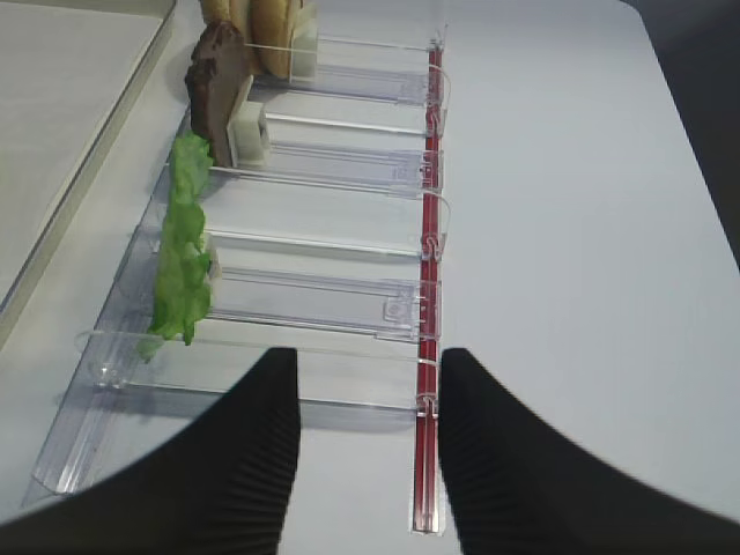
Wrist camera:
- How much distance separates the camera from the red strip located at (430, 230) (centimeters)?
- about 37.7 cm
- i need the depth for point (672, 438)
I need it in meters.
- about 0.301 m
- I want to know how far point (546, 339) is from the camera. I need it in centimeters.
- about 33.2 cm
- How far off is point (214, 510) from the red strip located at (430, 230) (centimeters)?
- about 32.4 cm
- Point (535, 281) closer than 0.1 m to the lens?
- no
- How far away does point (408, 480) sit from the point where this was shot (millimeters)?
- about 278 mm
